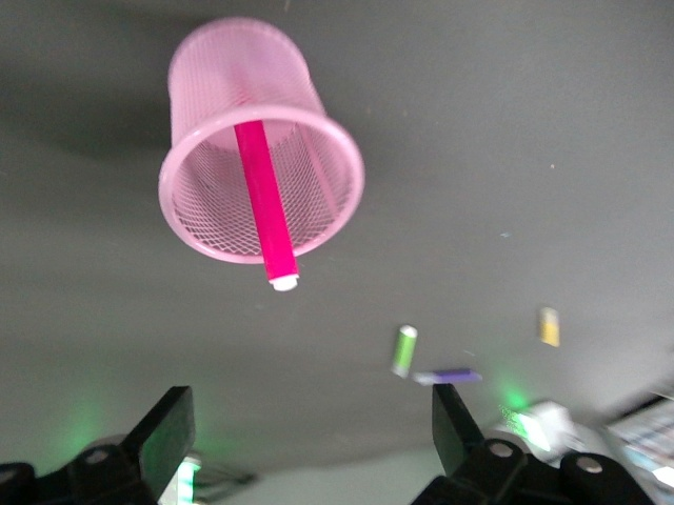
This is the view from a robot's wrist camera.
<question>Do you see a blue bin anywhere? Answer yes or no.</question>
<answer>no</answer>
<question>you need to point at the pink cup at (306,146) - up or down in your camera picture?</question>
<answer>up</answer>
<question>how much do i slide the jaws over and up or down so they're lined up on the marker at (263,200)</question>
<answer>2.6 centimetres to the left, 8.6 centimetres up</answer>
